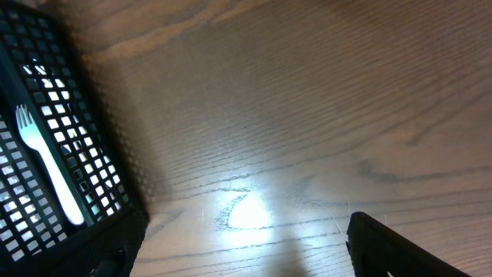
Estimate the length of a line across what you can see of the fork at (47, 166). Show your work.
Actual size: about 15.5 cm
Opposite edges: (17, 108), (77, 225)
Size in the image = sqrt((77 - 17)^2 + (225 - 108)^2) = 131 px
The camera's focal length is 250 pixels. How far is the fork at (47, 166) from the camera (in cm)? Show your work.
Distance from the camera = focal length * actual size / size in the image = 250 * 15.5 / 131 = 29.6 cm
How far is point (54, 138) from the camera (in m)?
0.205
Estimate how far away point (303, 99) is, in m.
0.252
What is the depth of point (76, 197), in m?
0.209
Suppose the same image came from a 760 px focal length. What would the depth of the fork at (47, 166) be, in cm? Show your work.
Distance from the camera = focal length * actual size / size in the image = 760 * 15.5 / 131 = 89.9 cm
